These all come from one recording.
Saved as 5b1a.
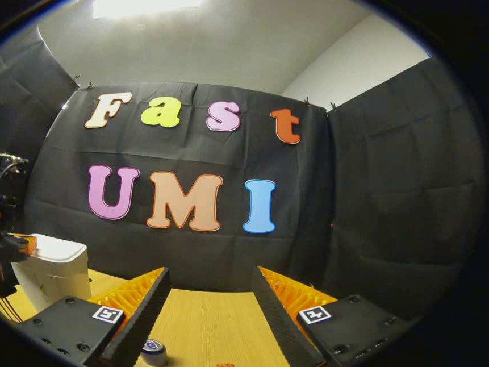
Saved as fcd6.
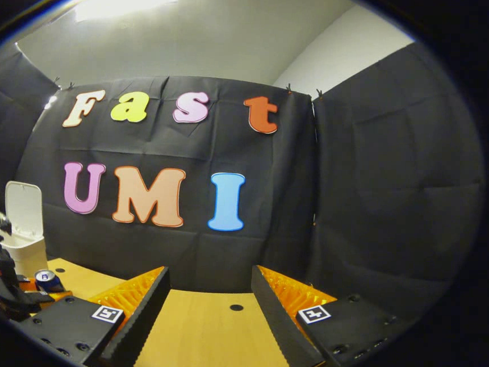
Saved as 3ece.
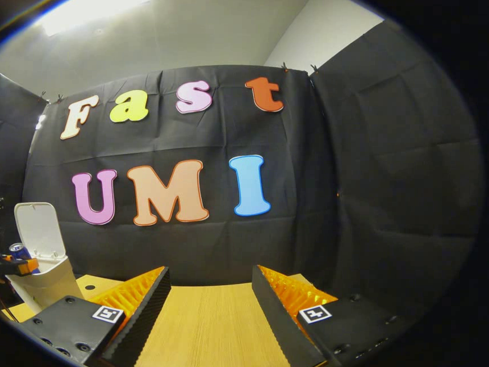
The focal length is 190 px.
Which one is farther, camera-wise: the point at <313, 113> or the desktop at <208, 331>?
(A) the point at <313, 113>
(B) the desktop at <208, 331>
A
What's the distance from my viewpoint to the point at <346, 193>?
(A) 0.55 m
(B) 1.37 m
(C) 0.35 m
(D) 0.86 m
D
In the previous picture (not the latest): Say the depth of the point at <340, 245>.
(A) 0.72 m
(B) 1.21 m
A
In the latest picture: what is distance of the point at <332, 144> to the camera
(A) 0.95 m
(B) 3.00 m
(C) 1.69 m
A
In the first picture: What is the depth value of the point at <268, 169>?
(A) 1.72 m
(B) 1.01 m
B
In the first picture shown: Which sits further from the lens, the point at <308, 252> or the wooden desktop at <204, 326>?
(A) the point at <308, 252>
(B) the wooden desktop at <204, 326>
A
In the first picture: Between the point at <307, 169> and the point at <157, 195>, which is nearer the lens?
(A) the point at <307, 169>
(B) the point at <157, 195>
B
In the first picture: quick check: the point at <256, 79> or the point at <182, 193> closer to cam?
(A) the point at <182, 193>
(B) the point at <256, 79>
A
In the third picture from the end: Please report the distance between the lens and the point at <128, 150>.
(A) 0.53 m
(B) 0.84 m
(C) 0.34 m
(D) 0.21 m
B
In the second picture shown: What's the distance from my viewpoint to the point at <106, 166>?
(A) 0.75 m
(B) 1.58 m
A
